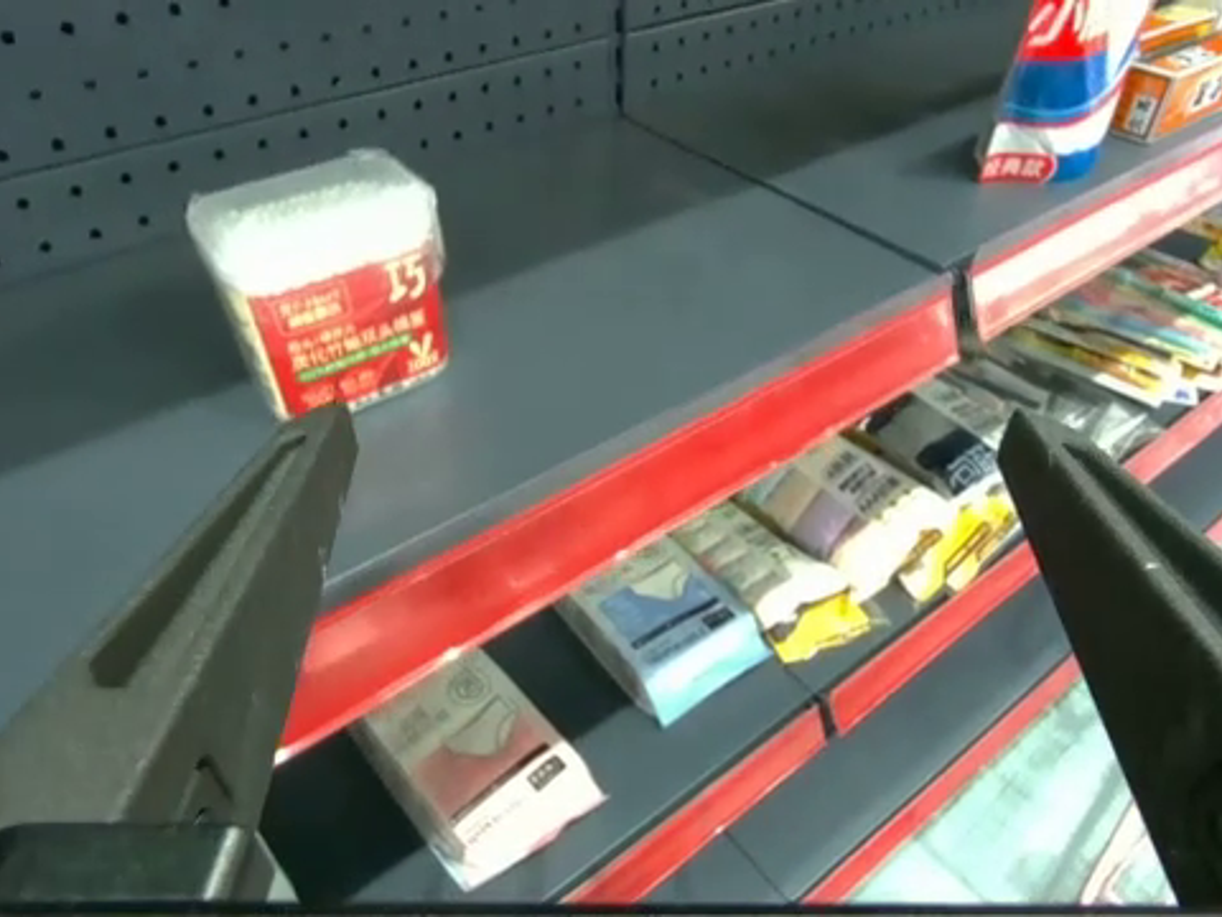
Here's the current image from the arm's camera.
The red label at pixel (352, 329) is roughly 7.5 centimeters across.
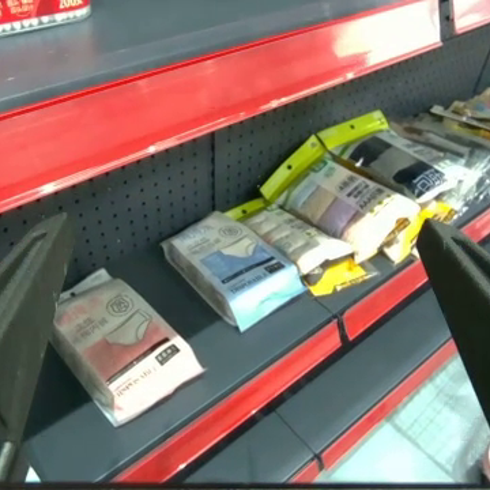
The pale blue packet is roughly 12.8 centimeters across.
